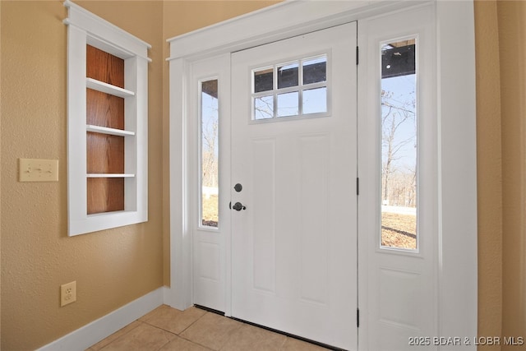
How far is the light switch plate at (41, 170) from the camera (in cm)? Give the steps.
Endpoints: (18, 170), (58, 170)
Actual size ≈ 22.1 cm
Apparent size = 58 - 18 = 40 px
Focal length ≈ 240 px
Depth = focal length × actual size / apparent size = 240 × 22.1 / 40 = 132.6 cm
